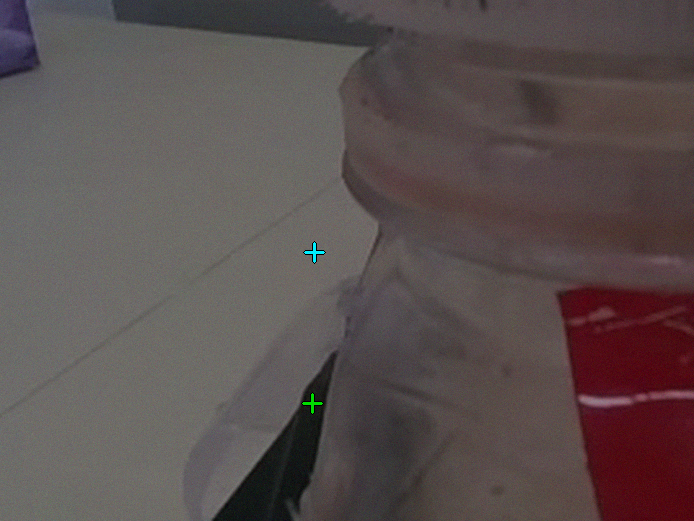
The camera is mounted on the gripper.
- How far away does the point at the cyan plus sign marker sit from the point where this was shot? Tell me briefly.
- It's about 41.7 centimetres away.
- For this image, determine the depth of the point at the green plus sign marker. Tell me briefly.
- I'd say 7.6 centimetres.
